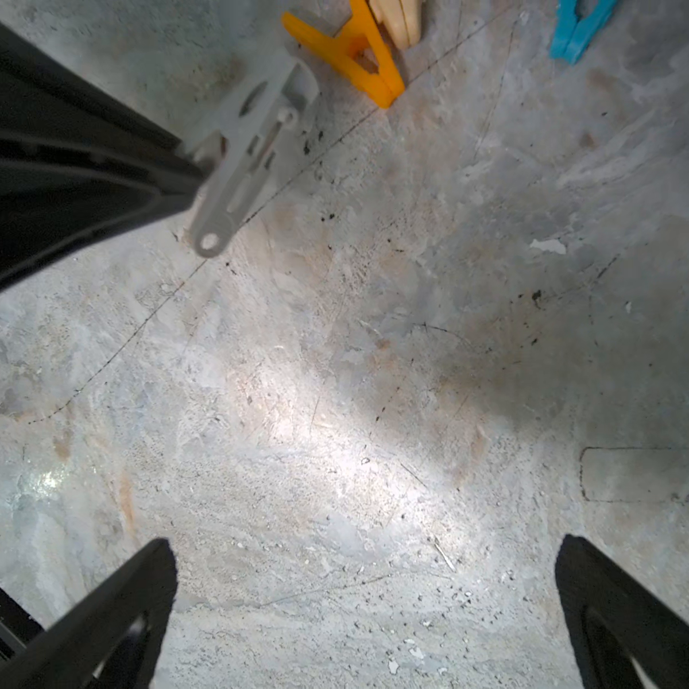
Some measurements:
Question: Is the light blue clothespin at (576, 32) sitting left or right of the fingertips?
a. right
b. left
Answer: a. right

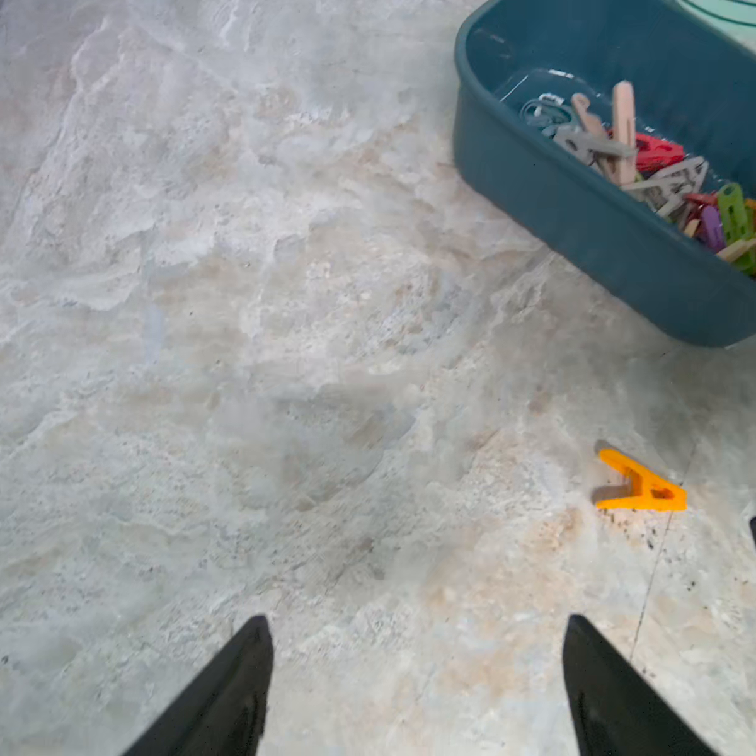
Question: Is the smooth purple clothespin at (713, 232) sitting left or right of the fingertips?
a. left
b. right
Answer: b. right

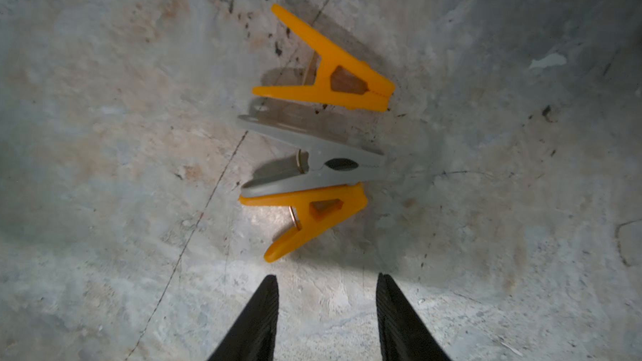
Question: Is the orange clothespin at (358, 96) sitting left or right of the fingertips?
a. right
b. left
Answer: a. right

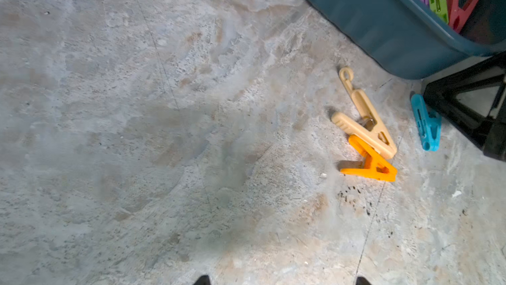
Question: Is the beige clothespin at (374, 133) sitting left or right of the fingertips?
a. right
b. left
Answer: a. right

